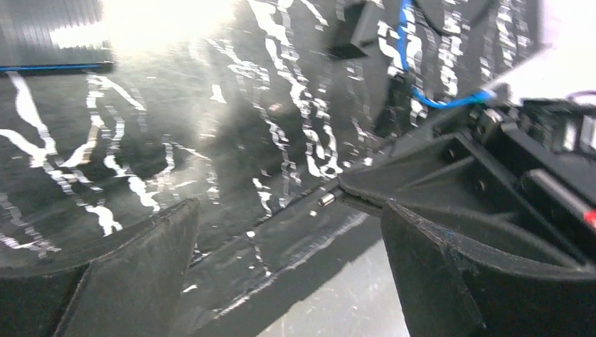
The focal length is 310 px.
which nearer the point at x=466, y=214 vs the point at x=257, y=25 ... point at x=466, y=214
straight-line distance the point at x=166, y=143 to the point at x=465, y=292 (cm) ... 24
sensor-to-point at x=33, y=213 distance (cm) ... 21
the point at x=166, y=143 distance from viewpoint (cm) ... 25
